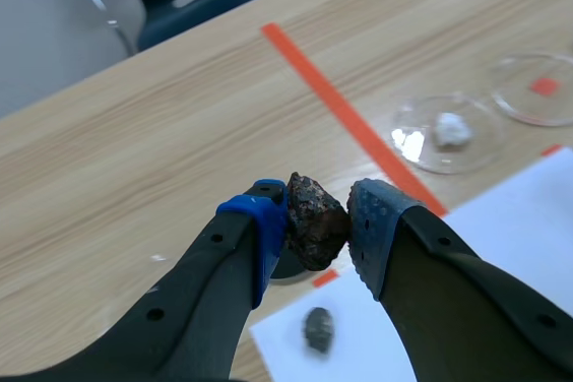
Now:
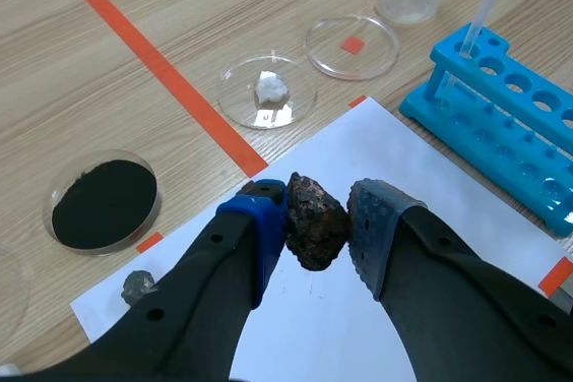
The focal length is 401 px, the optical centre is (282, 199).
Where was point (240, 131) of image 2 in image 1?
[417, 174]
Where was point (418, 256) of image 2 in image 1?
on the gripper
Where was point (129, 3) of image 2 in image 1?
[305, 37]
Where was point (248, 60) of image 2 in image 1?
[425, 99]
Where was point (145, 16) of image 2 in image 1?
[320, 50]
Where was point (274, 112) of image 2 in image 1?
[455, 156]
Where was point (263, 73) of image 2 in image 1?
[444, 114]
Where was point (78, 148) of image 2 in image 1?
[258, 177]
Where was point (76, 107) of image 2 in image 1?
[256, 136]
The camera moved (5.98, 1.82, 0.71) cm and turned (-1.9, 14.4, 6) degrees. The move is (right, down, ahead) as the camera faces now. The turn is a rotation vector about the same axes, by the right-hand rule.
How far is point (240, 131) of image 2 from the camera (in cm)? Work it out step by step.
Match in image 1: (417, 174)
Lens distortion: small
With the camera's turn undone = (417, 174) rotated by (1.9, -14.4, -6) degrees = (308, 154)
Shift in x = 308 - 240 = 68 px
Pixels from centre = 308 - 282 = 26 px
Depth = (focal length * move right - pixels from centre * move ahead) / shift = (401 * 5.98 - 26 * 0.71) / 68 = (2397.98 - 18.46) / 68 = 2379.52 / 68 = 35.0 cm
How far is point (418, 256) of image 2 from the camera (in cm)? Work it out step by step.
Match in image 1: it moves with the camera, so can't triangulate
Estimated depth ≈ 10.4 cm
